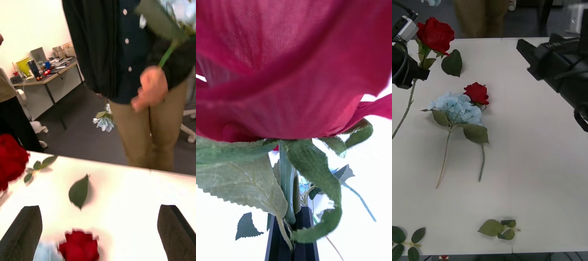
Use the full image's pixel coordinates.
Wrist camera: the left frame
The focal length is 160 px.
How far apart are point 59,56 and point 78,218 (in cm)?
291.7

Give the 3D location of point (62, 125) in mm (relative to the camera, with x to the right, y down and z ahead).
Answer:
(-508, -90, 2394)

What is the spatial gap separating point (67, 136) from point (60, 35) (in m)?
2.089

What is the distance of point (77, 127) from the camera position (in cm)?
221.1

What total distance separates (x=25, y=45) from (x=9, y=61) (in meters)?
0.384

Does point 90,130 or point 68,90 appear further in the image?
point 68,90

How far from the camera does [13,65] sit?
7.605 feet

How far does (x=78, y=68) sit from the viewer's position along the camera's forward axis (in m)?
3.408

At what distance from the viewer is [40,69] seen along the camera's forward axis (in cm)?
230.7

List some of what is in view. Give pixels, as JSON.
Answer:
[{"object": "blue flower", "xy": [179, 10]}]

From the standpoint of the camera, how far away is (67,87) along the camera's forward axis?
127.26 inches

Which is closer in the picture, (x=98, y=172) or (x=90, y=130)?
(x=98, y=172)

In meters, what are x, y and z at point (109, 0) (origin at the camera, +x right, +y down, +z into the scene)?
(0.032, -0.307, 0.373)

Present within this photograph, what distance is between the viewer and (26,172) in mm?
623

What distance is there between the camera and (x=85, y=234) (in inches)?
13.27

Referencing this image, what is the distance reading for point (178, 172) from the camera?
1255mm

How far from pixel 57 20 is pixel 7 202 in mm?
3278

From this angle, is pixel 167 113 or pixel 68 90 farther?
pixel 68 90
